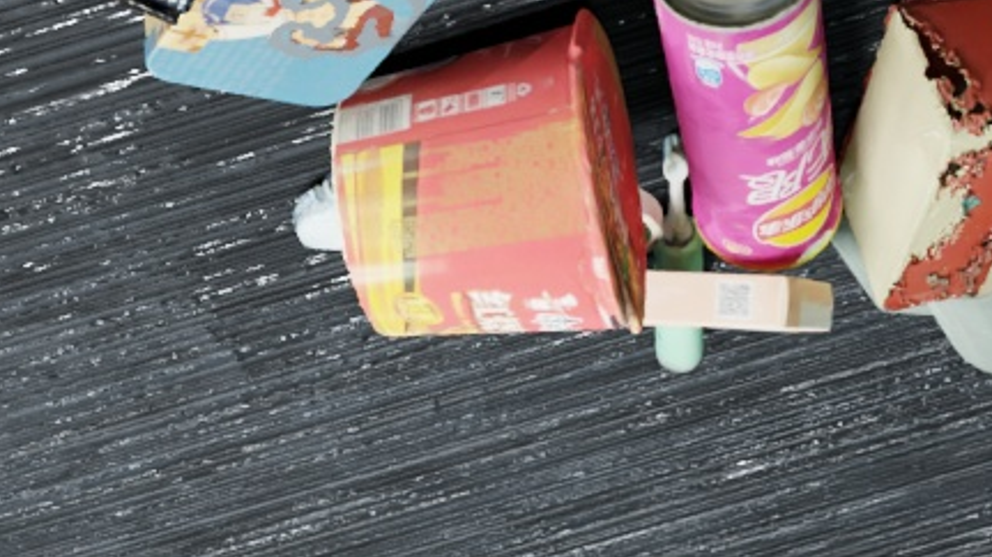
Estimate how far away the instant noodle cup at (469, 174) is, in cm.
88.7
